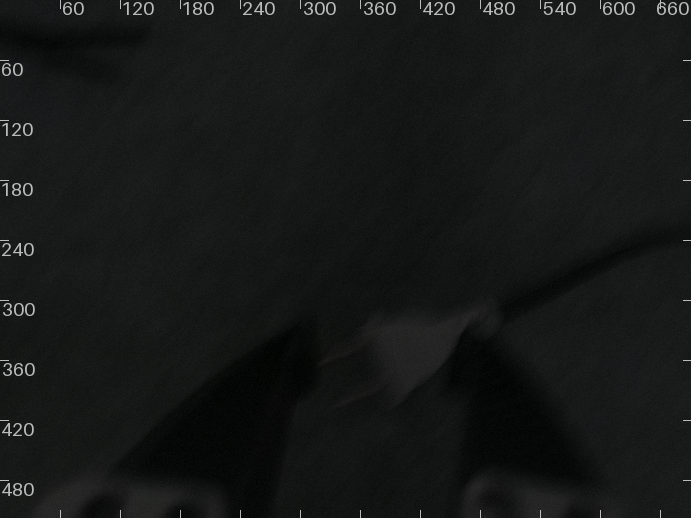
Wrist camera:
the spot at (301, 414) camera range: 0.151 metres.
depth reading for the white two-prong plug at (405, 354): 0.142 metres.
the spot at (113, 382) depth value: 0.151 metres.
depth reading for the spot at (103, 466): 0.147 metres.
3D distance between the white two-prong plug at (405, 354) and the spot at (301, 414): 0.038 metres.
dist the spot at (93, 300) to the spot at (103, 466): 0.051 metres.
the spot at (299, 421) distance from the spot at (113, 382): 0.059 metres.
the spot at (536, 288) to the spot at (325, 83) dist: 0.100 metres.
